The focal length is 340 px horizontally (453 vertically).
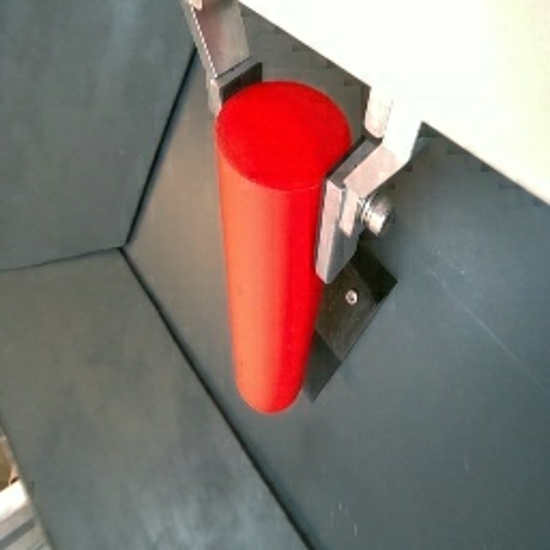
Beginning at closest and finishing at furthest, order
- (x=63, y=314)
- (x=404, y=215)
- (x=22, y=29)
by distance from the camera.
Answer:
1. (x=404, y=215)
2. (x=22, y=29)
3. (x=63, y=314)

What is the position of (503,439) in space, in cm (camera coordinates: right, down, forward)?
(18.6, 9.8, 26.3)

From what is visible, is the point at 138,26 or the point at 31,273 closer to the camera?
the point at 138,26

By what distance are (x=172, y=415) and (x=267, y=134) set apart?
0.345 meters

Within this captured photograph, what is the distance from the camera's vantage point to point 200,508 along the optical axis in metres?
0.370

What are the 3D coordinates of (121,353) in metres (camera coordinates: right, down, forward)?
(-0.189, 0.076, 0.427)

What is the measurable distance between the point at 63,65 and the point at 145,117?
9.1cm

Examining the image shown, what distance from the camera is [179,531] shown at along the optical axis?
36.3 cm

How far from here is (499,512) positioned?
270 millimetres

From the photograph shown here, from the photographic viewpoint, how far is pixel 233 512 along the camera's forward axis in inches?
14.54

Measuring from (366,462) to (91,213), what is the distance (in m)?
0.403

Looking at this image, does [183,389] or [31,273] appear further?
[31,273]

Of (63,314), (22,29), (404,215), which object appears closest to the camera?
(404,215)

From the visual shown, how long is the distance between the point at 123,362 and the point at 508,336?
40.7 cm

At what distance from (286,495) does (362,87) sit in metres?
0.329

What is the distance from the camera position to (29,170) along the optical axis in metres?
0.411

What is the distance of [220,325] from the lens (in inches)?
15.82

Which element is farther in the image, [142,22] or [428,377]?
[142,22]

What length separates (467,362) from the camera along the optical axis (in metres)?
0.271

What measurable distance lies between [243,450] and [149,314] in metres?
0.181

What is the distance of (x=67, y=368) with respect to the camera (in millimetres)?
421

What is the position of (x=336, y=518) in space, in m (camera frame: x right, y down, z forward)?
(0.070, 0.192, 0.348)

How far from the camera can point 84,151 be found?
1.335 feet
